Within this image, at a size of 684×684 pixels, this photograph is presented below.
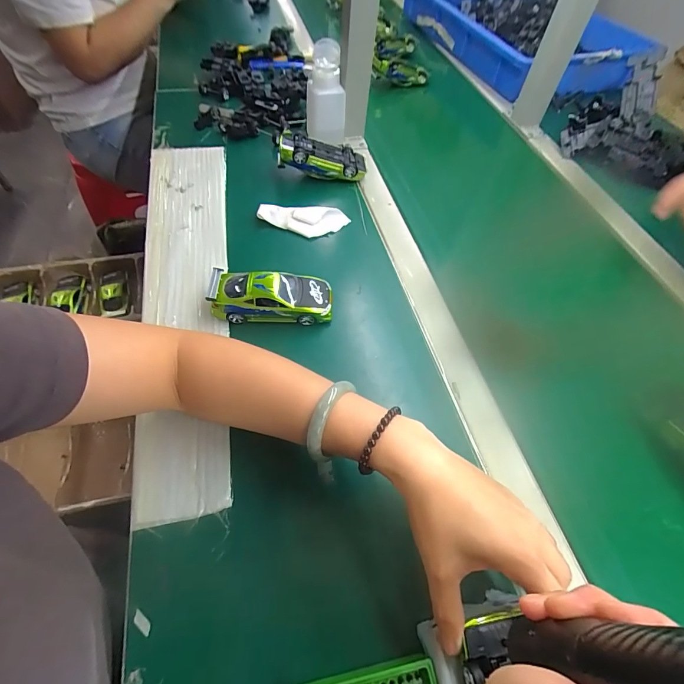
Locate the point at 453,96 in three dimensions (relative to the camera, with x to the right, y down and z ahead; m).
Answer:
(0.233, -0.511, 0.761)

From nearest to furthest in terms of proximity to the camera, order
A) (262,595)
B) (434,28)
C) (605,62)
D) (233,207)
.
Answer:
(262,595)
(233,207)
(605,62)
(434,28)

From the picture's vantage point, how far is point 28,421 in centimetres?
22.1

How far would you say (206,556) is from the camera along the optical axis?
28.4cm

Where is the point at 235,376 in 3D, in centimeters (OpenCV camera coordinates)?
(-8.2, 2.7, 28.2)

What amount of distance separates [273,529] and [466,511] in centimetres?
15.9

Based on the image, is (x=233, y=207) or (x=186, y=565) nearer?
(x=186, y=565)

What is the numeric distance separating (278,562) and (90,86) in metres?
1.058

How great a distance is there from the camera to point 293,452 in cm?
32.3

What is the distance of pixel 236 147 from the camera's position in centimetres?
59.2

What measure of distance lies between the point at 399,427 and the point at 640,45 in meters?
0.943

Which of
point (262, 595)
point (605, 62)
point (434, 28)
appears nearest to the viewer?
point (262, 595)

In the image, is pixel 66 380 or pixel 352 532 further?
pixel 352 532

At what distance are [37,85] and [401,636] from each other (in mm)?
1257

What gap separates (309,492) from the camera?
0.314 meters

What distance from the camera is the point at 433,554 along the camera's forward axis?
0.228 m

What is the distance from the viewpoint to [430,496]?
23.3 cm

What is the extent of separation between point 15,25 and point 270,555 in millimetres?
1150

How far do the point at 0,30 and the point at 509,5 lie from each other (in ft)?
3.778

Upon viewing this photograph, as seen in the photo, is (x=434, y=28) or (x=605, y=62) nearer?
(x=605, y=62)

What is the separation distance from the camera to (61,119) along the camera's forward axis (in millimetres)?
901

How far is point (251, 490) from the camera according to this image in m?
0.311

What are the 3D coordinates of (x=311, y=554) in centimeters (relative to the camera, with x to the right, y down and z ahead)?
(-2.5, 16.9, 29.1)
